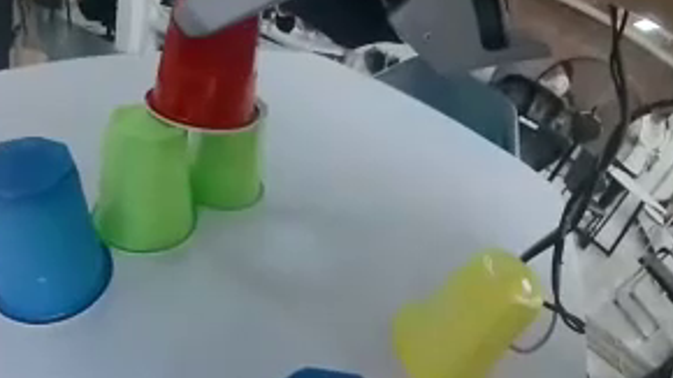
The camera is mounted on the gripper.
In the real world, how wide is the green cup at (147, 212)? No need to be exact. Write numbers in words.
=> five centimetres
